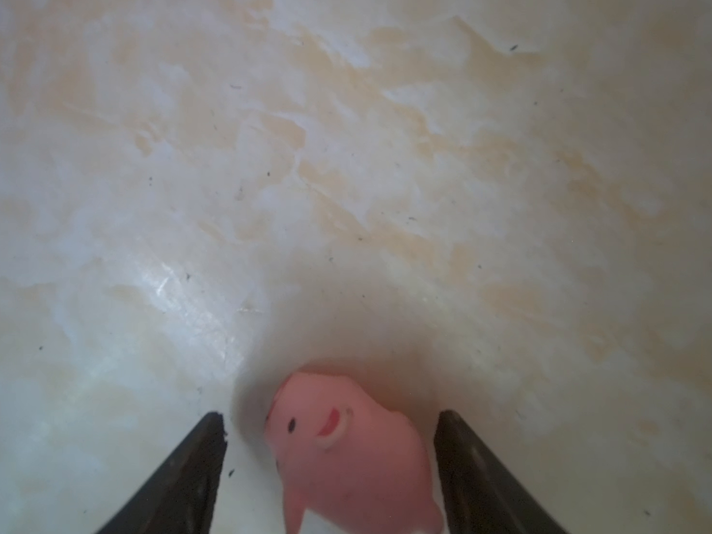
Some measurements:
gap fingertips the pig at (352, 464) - 2 cm
